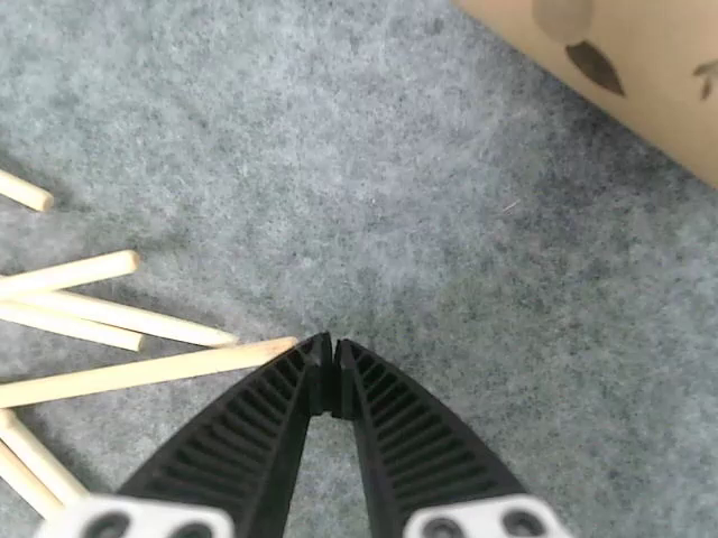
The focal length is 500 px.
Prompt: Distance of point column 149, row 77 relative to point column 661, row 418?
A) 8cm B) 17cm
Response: B)

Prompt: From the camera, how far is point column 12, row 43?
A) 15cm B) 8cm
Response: A)

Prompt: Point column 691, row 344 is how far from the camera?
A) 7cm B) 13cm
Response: B)

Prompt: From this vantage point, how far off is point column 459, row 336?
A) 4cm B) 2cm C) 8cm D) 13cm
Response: D)

